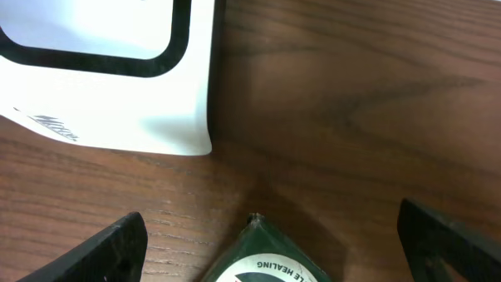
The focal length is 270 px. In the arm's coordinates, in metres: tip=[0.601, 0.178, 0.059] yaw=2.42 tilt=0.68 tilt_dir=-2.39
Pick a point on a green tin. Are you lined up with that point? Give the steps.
Green tin: at (266, 268)
Spot straight below the gripper: (256, 221)
Error right in the image ≈ 0.005 m
Error up in the image ≈ -0.019 m
Image right, in the arm's axes = (cos(yaw), sin(yaw)) = (cos(2.42), sin(2.42)) = (-0.751, 0.661)
Image up, in the arm's axes = (-sin(yaw), cos(yaw)) = (-0.661, -0.751)
Move = error right × image right + error up × image up = 0.005 × (-0.751, 0.661) + (-0.019) × (-0.661, -0.751) = (0.009, 0.018) m
Target = tip + move = (0.601, 0.178) + (0.009, 0.018) = (0.610, 0.196) m
Distance to move = √(0.009² + 0.018²) = 0.02012 m
Lined up (within 0.02 m)? 0.02012 ≥ 0.02, so no
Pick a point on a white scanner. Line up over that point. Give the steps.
White scanner: at (99, 57)
Spot straight below the gripper: (256, 221)
Error right in the image ≈ -0.060 m
Error up in the image ≈ 0.059 m
Image right, in the arm's axes = (cos(yaw), sin(yaw)) = (cos(2.42), sin(2.42)) = (-0.751, 0.661)
Image up, in the arm's axes = (-sin(yaw), cos(yaw)) = (-0.661, -0.751)
Move = error right × image right + error up × image up = -0.060 × (-0.751, 0.661) + 0.059 × (-0.661, -0.751) = (0.006, -0.084) m
Target = tip + move = (0.601, 0.178) + (0.006, -0.084) = (0.607, 0.094) m
Distance to move = √(0.006² + (-0.084)²) = 0.084 m
Lined up already (within 0.02 m)? 0.084 ≥ 0.02, so no
